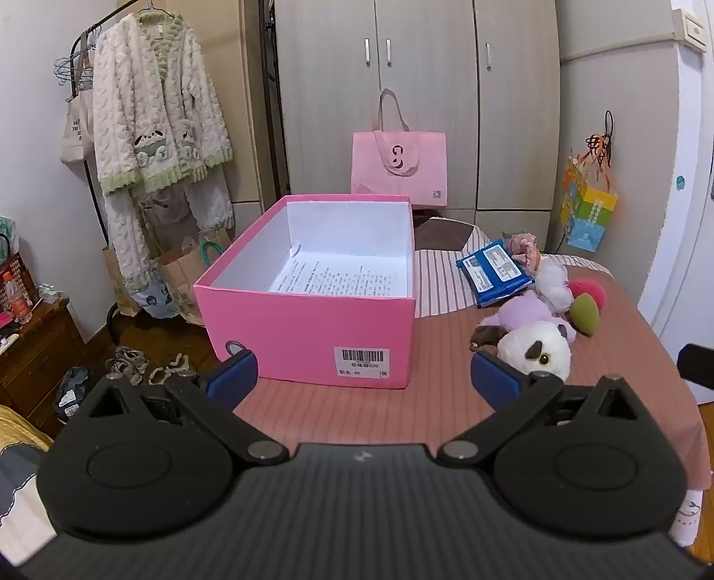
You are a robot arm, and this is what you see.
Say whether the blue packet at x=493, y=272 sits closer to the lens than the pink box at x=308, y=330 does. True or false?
False
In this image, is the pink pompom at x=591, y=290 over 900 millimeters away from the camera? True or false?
False
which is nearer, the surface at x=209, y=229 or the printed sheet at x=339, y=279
printed sheet at x=339, y=279
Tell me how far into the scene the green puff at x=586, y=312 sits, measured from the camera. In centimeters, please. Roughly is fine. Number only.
35
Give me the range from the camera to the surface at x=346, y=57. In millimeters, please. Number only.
965
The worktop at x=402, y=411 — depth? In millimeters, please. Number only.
288
